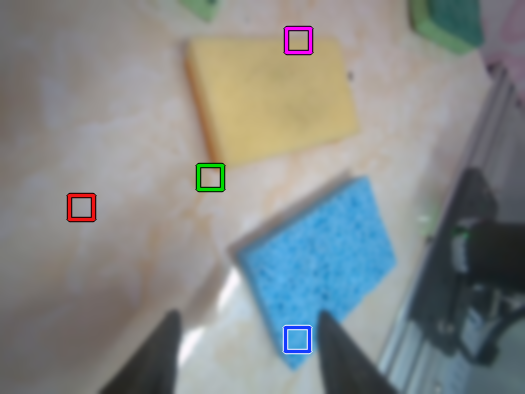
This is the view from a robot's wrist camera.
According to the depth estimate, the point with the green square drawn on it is 0.137 m from the camera.
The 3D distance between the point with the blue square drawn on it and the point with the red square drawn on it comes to 0.143 m.
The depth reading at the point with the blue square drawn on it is 0.142 m.
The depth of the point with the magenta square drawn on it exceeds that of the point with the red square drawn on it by 0.046 m.
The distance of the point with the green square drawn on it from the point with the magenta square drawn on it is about 0.104 m.
